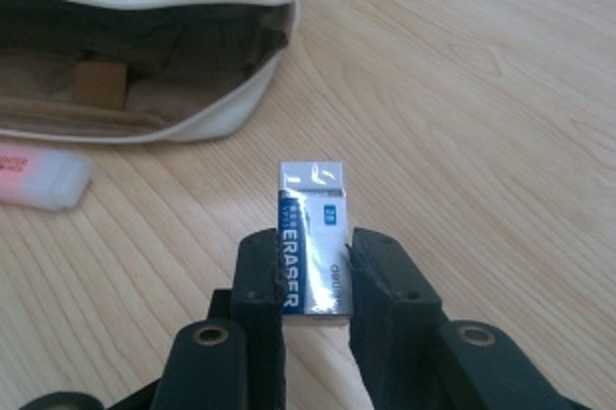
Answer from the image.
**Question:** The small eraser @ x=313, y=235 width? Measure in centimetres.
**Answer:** Close to 1.4 cm.

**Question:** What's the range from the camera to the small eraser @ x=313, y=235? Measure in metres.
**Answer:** Maybe 0.093 m.

